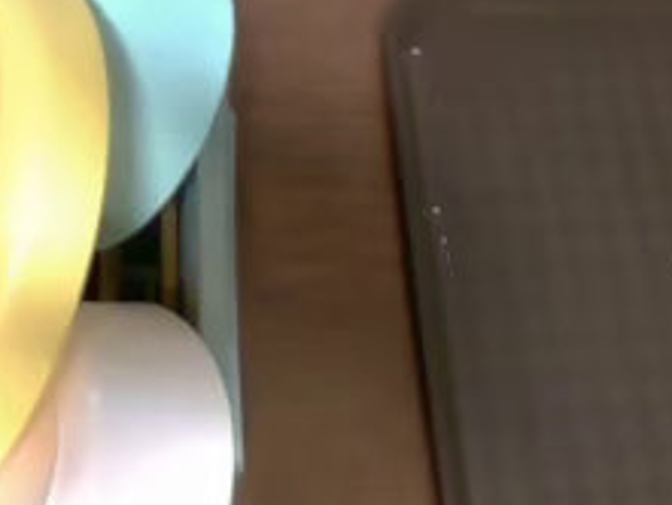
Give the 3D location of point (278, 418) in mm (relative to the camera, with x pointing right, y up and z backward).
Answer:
(-23, -68, -402)

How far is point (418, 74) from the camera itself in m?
0.48

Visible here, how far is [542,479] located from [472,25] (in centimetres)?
22.4

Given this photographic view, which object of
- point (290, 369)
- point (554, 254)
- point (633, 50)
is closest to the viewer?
point (290, 369)

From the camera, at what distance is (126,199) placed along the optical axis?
0.33 metres

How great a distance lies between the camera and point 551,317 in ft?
1.42

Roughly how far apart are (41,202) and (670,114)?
339 millimetres

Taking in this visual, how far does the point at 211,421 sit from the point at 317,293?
146 millimetres

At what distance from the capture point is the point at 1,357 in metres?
0.25

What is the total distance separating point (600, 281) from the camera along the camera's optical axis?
44.3cm

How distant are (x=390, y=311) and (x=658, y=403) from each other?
0.403ft

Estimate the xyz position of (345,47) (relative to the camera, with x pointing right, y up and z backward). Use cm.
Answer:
(0.5, 9.7, -48.2)

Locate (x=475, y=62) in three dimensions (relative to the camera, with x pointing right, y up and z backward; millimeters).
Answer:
(68, 90, -484)

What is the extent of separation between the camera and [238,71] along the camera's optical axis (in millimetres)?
469

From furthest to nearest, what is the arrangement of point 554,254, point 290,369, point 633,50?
1. point 633,50
2. point 554,254
3. point 290,369

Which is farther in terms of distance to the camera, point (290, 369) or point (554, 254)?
point (554, 254)

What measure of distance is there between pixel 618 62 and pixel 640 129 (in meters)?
0.04

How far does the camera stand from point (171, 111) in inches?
12.96

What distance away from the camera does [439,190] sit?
453 mm

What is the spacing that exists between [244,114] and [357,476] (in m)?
0.17

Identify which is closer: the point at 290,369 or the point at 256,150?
the point at 290,369

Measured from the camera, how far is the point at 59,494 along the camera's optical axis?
0.846ft
